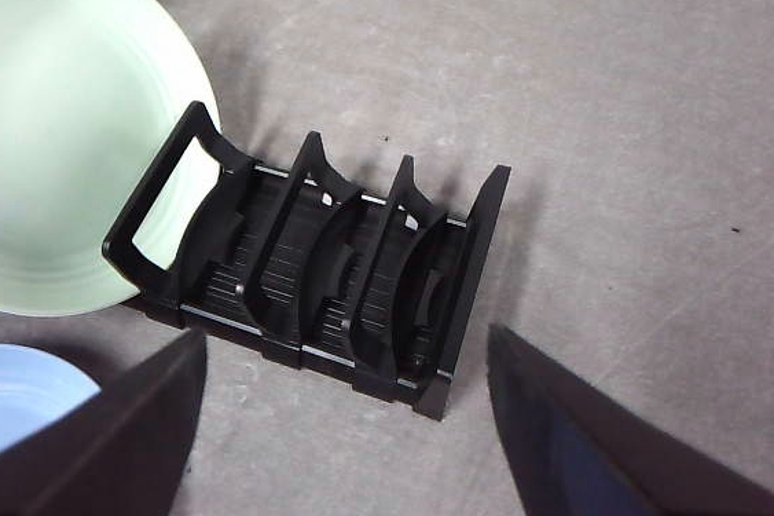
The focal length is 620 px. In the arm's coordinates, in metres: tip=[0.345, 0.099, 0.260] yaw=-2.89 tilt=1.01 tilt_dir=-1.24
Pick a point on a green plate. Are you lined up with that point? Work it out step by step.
Green plate: at (25, 123)
Going straight down, the gripper lands: below the picture
Gap right in the picture ~ -0.193 m
Gap up in the picture ~ 0.186 m
Picture right, in the arm's axes = (cos(yaw), sin(yaw)) = (cos(-2.89), sin(-2.89)) = (-0.969, -0.249)
Picture up, in the arm's axes = (-sin(yaw), cos(yaw)) = (0.249, -0.969)
Move = gap right * picture right + gap up * picture up = -0.193 * (-0.969, -0.249) + 0.186 * (0.249, -0.969) = (0.233, -0.132) m
Target = tip + move = (0.345, 0.099) + (0.233, -0.132) = (0.578, -0.033) m
Distance to move = sqrt(0.233**2 + (-0.132)**2) = 0.268 m
Lined up (within 0.02 m)? 0.268 >= 0.02, so no
